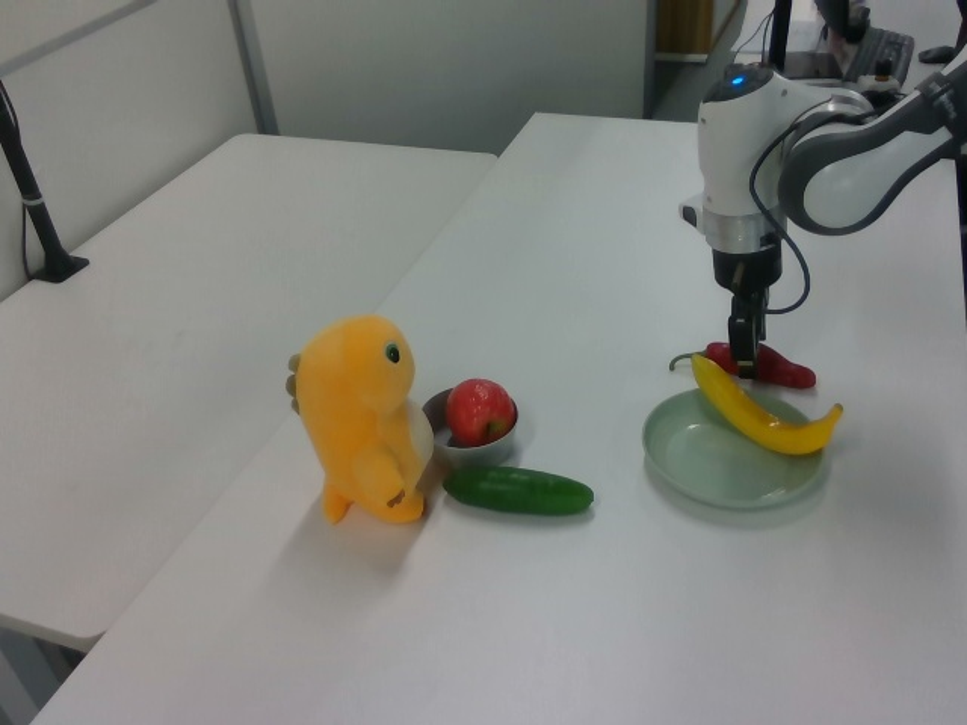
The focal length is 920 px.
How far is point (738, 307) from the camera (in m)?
1.048
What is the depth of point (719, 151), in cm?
94.1
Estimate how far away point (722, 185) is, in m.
0.964
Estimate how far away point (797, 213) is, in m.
0.881
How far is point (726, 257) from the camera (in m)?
1.024
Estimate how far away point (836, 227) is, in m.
0.870
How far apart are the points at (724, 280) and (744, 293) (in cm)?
2.7
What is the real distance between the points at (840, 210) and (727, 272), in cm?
19.3
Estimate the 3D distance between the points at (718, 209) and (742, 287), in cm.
10.2
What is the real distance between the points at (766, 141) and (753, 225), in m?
0.093
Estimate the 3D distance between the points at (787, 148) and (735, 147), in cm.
5.1
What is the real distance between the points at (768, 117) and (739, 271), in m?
0.178
